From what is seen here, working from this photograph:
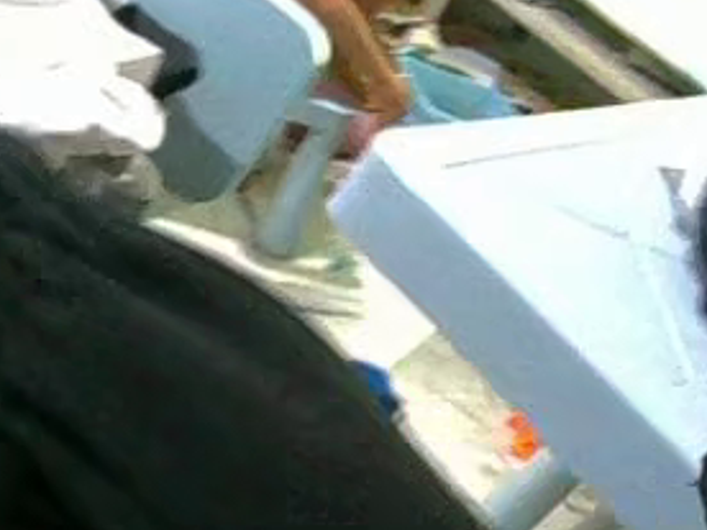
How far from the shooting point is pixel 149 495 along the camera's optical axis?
0.297 feet

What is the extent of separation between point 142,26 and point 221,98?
0.139 metres

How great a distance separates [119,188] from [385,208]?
0.327 m

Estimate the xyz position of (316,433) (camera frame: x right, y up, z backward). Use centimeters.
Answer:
(-0.4, -1.6, -9.7)

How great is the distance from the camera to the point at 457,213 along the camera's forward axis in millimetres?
427

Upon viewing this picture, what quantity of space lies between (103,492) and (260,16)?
2.588 ft

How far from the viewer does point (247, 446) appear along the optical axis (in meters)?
0.094

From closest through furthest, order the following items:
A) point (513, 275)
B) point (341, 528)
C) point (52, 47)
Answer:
point (341, 528), point (513, 275), point (52, 47)

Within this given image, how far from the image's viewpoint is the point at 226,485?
9.2 centimetres

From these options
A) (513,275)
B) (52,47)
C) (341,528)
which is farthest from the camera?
(52,47)

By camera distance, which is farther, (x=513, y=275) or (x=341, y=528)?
(x=513, y=275)

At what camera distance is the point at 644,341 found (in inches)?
16.81

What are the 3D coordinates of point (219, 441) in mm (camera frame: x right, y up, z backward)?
(-12, -16, -93)

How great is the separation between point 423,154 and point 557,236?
0.222ft

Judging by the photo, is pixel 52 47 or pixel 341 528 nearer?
pixel 341 528

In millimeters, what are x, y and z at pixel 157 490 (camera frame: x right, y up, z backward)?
(-18, -20, -91)

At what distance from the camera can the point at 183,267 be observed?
4.01 inches

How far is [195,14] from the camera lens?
2.815ft

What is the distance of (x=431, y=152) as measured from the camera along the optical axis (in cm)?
46.0

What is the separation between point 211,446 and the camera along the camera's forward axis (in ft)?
0.305

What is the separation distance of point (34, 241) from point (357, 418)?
0.117 feet

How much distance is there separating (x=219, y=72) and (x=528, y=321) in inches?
20.46
